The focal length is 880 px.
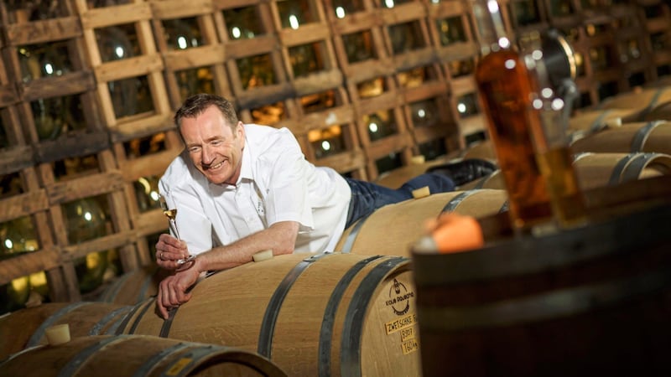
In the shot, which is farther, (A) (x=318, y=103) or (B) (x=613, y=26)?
(B) (x=613, y=26)

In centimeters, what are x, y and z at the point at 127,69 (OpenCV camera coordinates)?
(-136, -78, 572)

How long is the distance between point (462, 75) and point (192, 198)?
411 centimetres

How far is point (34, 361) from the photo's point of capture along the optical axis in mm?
2820

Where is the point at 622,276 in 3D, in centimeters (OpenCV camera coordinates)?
(50, 16, 154)

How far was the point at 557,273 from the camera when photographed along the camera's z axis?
4.98 ft

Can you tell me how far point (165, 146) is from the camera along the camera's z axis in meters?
5.97

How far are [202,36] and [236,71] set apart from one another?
1.20 ft

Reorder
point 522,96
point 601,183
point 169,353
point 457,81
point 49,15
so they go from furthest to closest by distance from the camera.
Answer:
point 457,81, point 49,15, point 601,183, point 169,353, point 522,96

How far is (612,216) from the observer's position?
1.88m

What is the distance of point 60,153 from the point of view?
5465mm

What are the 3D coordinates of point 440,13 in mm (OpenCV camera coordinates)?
(896, -1489, 7461)

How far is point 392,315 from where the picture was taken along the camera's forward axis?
314 cm

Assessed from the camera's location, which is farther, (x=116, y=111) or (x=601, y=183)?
(x=116, y=111)

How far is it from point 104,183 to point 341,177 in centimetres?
164

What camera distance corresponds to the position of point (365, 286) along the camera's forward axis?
3029mm

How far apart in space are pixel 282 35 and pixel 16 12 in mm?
1846

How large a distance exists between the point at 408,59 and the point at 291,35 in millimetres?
1144

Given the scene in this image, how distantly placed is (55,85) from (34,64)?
11.7 inches

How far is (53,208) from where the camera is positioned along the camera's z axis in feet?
17.5

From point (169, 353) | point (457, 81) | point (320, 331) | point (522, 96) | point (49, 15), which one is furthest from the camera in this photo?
point (457, 81)

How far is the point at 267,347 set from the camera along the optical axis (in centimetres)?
310

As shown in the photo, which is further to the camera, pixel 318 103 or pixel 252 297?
pixel 318 103
